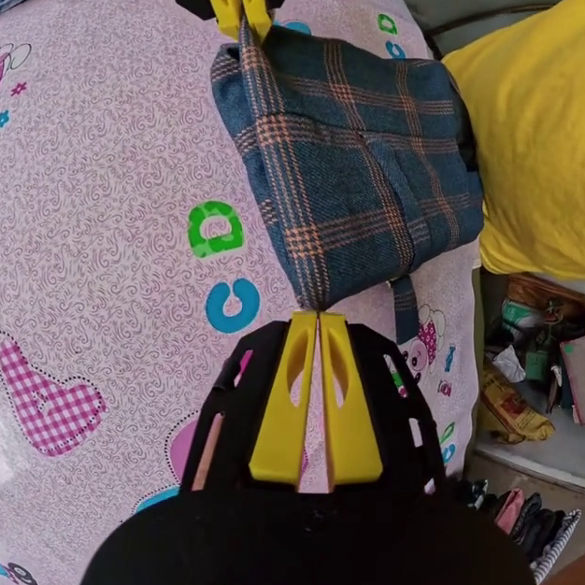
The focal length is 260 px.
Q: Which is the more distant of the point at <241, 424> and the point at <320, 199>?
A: The point at <320, 199>
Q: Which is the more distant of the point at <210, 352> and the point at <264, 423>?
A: The point at <210, 352>
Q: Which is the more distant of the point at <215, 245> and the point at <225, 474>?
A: The point at <215, 245>
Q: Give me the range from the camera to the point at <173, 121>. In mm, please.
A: 225 millimetres
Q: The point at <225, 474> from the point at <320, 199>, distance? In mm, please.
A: 206 millimetres
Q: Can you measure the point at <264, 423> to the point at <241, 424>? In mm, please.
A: 7 millimetres
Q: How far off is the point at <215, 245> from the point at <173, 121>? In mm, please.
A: 143 millimetres
